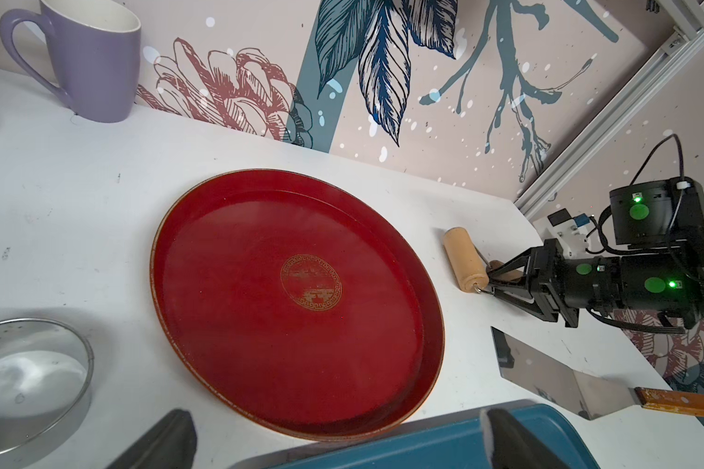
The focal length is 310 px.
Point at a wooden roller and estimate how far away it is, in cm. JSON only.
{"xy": [469, 268], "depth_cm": 44.1}
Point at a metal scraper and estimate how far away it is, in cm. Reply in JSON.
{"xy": [587, 394], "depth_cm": 41.9}
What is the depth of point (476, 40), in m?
0.524
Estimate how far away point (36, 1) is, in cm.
33.1
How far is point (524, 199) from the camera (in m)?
0.825
